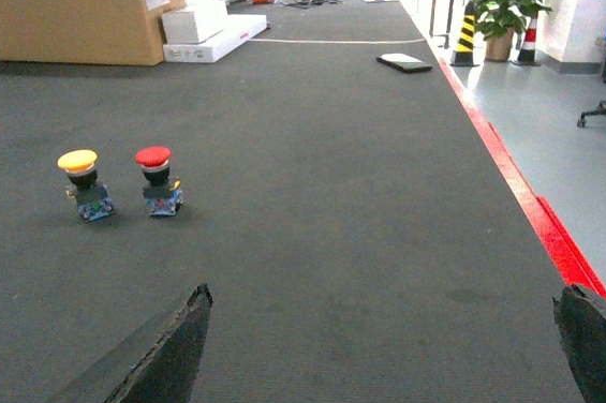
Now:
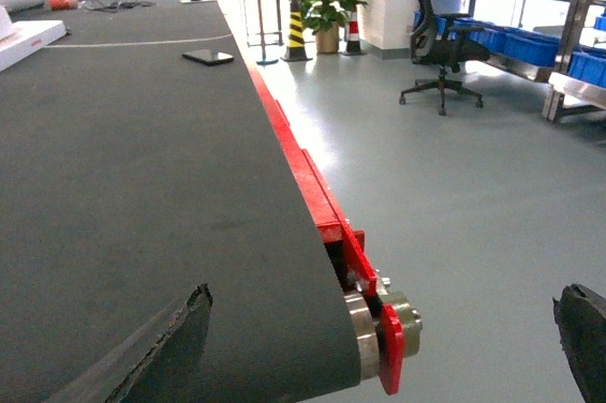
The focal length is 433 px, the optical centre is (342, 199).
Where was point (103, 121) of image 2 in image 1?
[306, 126]
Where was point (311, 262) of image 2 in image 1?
hidden
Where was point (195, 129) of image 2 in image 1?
[403, 149]
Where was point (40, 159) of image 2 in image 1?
[251, 162]
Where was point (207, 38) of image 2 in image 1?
[398, 41]
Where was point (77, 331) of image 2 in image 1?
out of view
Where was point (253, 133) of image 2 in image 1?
[471, 165]
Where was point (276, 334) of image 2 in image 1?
out of view
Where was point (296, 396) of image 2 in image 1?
out of view
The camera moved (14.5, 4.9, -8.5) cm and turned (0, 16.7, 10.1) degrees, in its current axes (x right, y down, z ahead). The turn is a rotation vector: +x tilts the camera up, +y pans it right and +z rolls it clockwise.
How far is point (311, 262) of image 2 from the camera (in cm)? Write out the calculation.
In image 1: hidden, so can't triangulate
Estimated depth: about 45.1 cm
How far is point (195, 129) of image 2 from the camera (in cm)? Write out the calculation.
In image 1: (403, 149)
Lens distortion: small
Corrected for the turn = (403, 149) rotated by (0, -16.7, -10.1) degrees = (267, 150)
Shift in x = 267 - 195 = 72 px
Pixels from centre = 267 - 342 = -75 px
Depth = (focal length * move right - pixels from centre * move ahead) / shift = (433 * 14.5 - (-75) * (-8.5)) / 72 = (6278.5 - 637.5) / 72 = 5641 / 72 = 78.3 cm
